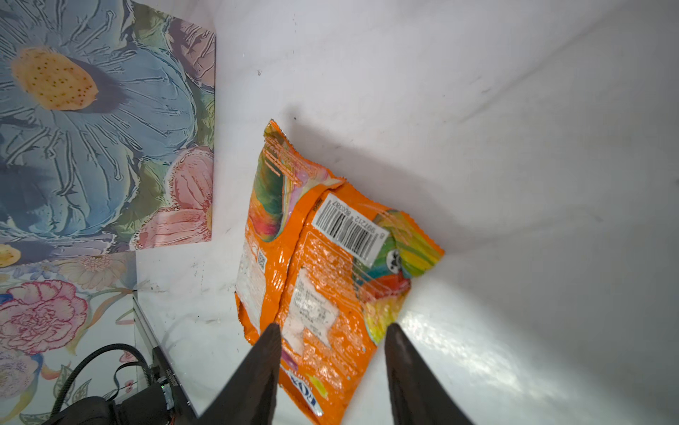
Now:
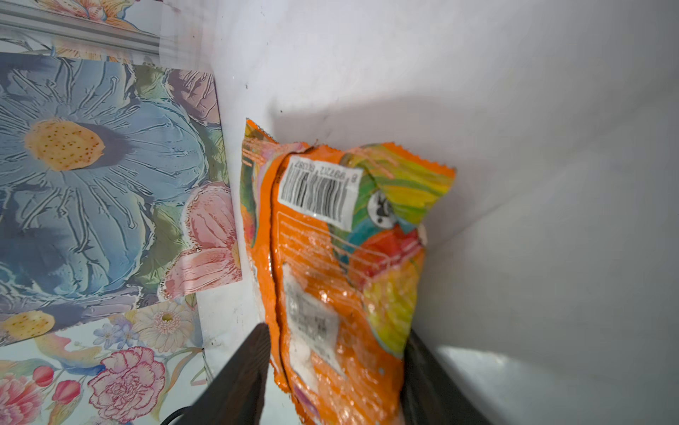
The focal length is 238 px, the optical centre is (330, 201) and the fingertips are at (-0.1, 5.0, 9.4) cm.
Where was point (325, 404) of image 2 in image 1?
[307, 363]
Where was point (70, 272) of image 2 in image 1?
[49, 213]
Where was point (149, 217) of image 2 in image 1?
[135, 171]
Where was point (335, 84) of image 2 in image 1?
[352, 128]
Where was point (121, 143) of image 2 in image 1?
[115, 91]
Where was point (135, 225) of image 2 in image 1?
[121, 177]
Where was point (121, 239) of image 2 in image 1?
[105, 188]
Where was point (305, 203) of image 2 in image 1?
[338, 236]
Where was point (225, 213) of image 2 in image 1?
[206, 177]
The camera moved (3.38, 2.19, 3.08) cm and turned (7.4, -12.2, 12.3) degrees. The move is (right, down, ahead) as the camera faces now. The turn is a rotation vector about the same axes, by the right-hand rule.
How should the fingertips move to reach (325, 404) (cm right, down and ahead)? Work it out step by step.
Same point in image 1: (307, 363)
Lens distortion: small
Corrected for the turn = (307, 363) rotated by (-7.4, 12.2, -12.3) degrees = (401, 412)
Disparity in x = 401 - 325 = 76 px
Pixels from centre = 401 - 330 = 71 px
Depth = (focal length × move right - pixels from centre × move ahead) / disparity = (238 × 3.38 - 71 × 3.08) / 76 = (804.44 - 218.68) / 76 = 585.76 / 76 = 7.7 cm
Right of the camera ≈ -0.1 cm
Down from the camera ≈ 6.2 cm
Offset = (right, down, depth) - fingertips = (-0.1, 6.2, 7.7) - (-0.1, 5.0, 9.4) = (0.0, 1.2, -1.7) cm
If I closed now, would that point be between the fingertips? yes
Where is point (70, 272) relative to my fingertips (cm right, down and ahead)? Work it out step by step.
Same point in image 1: (49, 213)
Lens distortion: small
Corrected for the turn = (49, 213) rotated by (-7.4, 12.2, -12.3) degrees = (151, 284)
Disparity in x = 151 - 70 = 81 px
Pixels from centre = 151 - 330 = -179 px
Depth = (focal length × move right - pixels from centre × move ahead) / disparity = (238 × 3.38 - (-179) × 3.08) / 81 = (804.44 - (-551.32)) / 81 = 1355.76 / 81 = 16.7 cm
Right of the camera ≈ -18.3 cm
Down from the camera ≈ 4.7 cm
Offset = (right, down, depth) - fingertips = (-18.3, 4.7, 16.7) - (-0.1, 5.0, 9.4) = (-18.2, -0.3, 7.3) cm
If I closed now, would that point be between the fingertips? no
